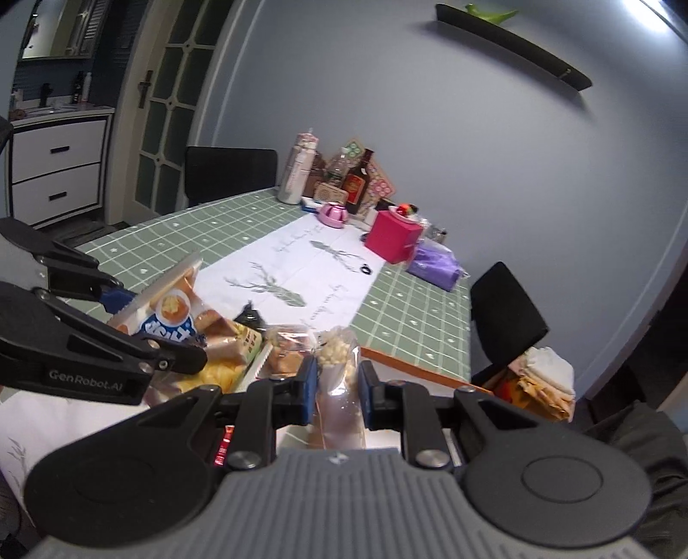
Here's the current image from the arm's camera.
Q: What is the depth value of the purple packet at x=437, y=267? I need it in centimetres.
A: 89.3 cm.
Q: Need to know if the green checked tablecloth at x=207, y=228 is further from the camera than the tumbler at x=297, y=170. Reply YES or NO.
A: NO.
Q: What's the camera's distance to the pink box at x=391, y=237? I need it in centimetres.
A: 91.3 cm.
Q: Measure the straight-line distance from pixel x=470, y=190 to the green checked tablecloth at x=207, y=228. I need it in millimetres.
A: 885 mm.
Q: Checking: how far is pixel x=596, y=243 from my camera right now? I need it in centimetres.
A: 94.4 cm.
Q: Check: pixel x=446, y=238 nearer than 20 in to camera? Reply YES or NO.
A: NO.
